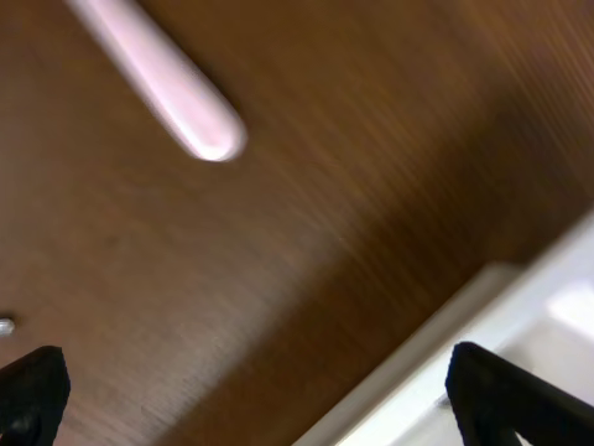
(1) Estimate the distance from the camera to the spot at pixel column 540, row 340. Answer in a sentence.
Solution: That's 0.202 m.
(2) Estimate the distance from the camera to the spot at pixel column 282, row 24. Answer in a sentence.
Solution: That's 0.156 m.
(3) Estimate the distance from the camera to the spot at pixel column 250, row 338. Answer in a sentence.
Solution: That's 0.197 m.
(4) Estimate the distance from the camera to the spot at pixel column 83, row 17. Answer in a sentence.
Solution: That's 0.143 m.
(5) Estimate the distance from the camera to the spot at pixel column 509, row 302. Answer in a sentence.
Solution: That's 0.152 m.
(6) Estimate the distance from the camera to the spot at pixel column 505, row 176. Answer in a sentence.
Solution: That's 0.192 m.
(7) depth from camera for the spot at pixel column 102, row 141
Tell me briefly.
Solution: Estimated at 0.157 m.
